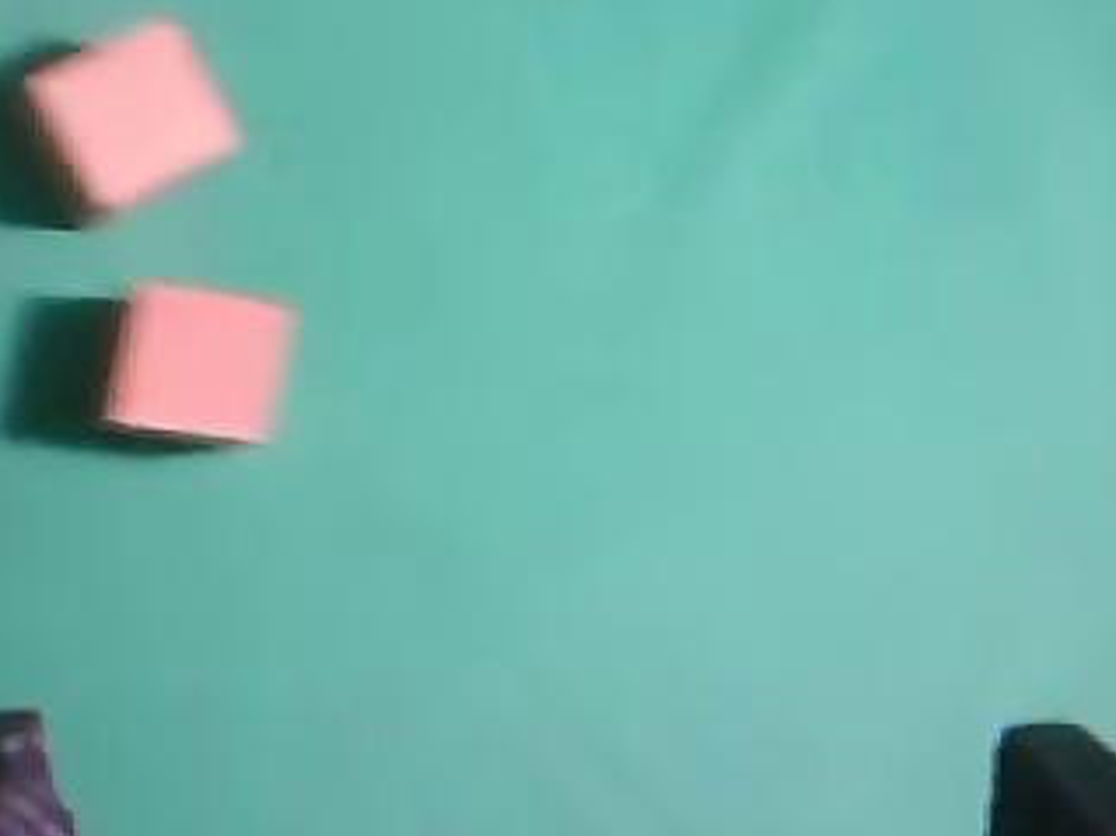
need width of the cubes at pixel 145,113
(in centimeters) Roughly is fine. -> 4 cm
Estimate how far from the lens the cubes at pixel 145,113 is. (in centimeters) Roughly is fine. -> 35 cm
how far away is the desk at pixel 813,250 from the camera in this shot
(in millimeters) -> 436 mm
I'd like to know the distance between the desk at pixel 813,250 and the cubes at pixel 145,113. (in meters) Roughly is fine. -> 0.17 m
